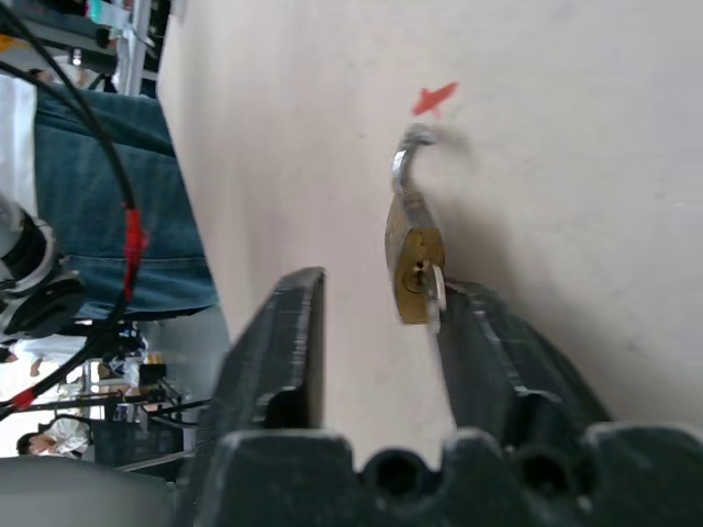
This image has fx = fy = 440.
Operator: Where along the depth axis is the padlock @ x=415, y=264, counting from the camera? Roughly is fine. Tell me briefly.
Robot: 10 centimetres from the camera.
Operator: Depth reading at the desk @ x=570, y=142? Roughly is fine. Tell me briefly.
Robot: 9 centimetres.
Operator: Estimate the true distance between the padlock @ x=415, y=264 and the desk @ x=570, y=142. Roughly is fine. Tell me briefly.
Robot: Approximately 4 centimetres.
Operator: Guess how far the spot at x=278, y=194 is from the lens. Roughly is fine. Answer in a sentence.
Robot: It's 22 centimetres away.
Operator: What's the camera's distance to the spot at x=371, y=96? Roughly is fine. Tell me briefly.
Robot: 16 centimetres, roughly.
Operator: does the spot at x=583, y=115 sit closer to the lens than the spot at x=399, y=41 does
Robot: yes
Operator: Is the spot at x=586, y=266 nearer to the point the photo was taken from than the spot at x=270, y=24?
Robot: yes
